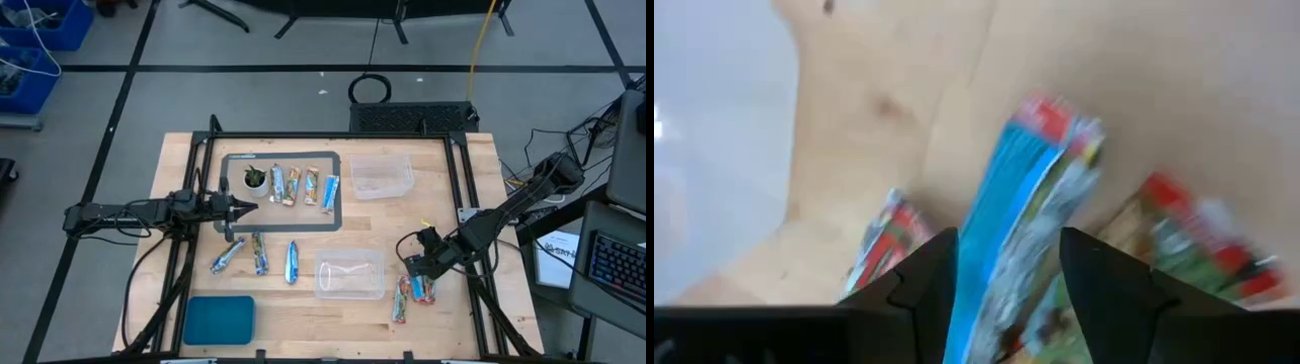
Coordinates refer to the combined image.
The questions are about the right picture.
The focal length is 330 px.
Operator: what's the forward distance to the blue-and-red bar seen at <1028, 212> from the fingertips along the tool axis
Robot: 1.0 centimetres.
